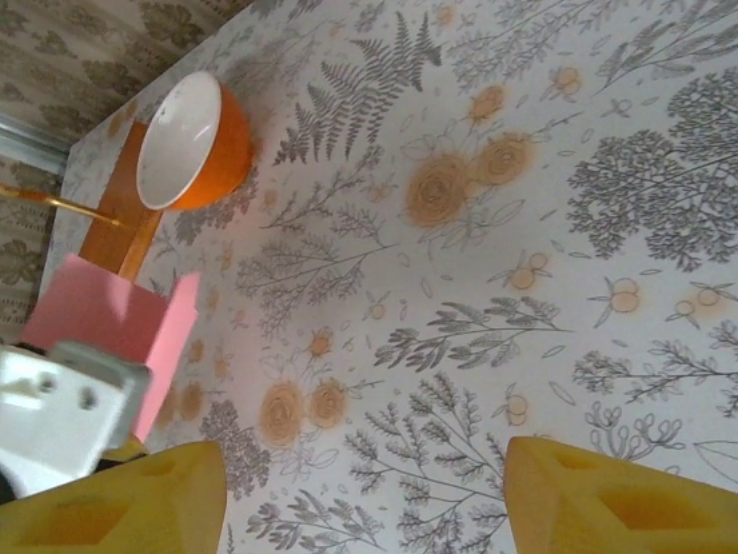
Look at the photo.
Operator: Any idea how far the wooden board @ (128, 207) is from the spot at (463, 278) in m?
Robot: 0.398 m.
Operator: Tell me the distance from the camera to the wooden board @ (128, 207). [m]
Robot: 0.530 m.
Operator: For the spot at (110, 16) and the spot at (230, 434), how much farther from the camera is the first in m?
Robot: 0.194 m.
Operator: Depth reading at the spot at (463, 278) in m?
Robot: 0.277 m.
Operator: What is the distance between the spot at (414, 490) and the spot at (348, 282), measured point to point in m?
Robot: 0.128 m.
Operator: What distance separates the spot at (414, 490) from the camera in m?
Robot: 0.266 m.
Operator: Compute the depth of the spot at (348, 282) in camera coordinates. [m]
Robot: 0.330 m.
